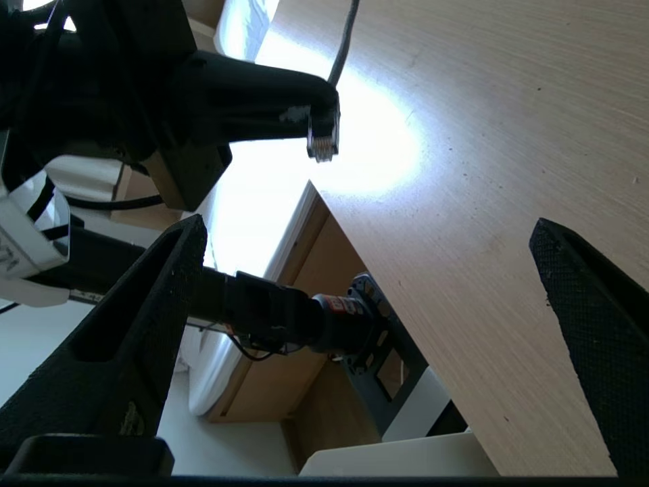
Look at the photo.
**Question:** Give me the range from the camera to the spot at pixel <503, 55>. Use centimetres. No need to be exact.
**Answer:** Approx. 41 cm.

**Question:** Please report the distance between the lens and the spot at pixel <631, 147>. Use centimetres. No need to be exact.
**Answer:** Approx. 29 cm.

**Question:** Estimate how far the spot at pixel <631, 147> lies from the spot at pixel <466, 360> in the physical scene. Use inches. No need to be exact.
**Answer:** Approx. 8 in.

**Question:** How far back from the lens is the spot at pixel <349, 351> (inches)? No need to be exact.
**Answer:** Approx. 25 in.

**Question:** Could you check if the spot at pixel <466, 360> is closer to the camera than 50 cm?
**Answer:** Yes.

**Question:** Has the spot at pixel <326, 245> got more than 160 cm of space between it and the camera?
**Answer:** No.

